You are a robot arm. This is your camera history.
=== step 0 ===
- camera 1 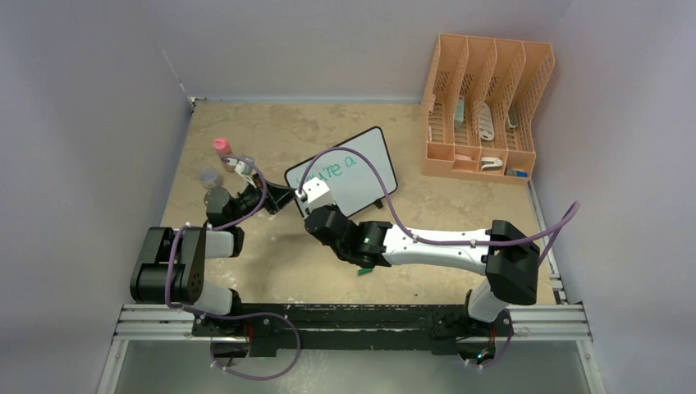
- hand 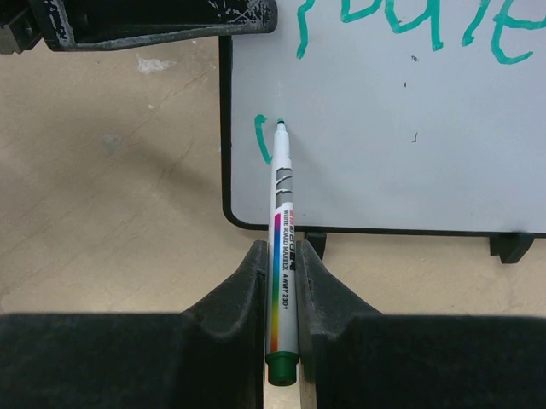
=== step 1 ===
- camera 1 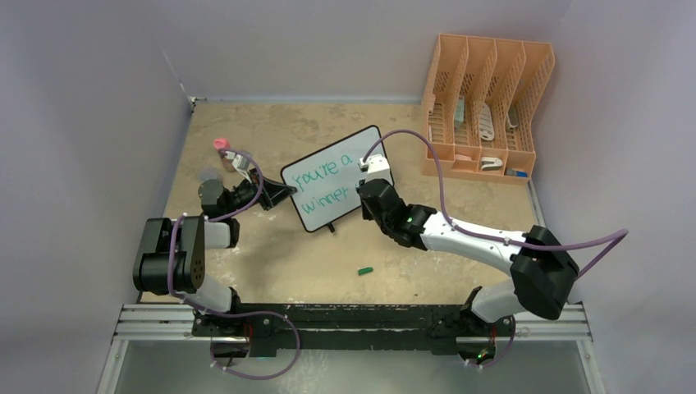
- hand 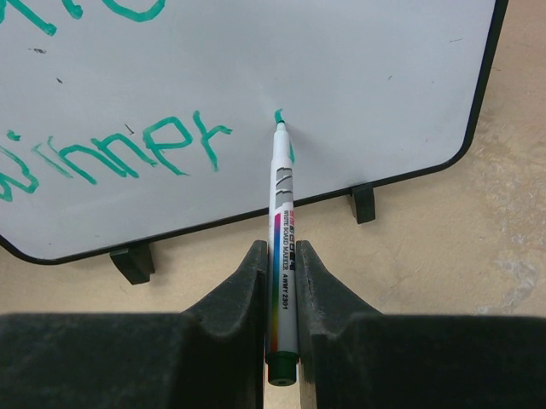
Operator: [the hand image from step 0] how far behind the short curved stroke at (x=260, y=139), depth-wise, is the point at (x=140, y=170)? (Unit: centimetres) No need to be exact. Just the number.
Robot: 8
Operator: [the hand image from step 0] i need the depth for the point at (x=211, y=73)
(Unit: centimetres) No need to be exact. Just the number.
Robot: 30
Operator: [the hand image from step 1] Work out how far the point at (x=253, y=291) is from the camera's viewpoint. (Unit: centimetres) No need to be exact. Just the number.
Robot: 9
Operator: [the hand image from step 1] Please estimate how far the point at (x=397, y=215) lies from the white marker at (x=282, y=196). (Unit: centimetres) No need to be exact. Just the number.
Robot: 14
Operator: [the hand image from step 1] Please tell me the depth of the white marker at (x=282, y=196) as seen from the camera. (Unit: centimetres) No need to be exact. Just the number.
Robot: 16
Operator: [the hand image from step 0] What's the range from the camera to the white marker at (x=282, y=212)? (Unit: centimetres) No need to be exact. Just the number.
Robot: 15
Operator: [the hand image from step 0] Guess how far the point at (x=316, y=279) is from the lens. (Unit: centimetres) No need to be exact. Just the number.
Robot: 10
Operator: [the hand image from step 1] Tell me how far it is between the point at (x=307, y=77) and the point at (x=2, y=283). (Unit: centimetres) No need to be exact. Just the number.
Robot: 26
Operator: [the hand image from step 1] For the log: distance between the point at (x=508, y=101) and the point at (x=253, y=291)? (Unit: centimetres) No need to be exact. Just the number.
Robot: 27
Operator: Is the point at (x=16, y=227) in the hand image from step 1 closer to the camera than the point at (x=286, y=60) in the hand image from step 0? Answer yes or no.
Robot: no
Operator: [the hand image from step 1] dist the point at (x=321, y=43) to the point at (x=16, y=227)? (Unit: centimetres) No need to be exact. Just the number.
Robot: 20
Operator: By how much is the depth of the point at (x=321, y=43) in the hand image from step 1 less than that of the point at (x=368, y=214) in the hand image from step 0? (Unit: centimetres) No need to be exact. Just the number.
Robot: 8
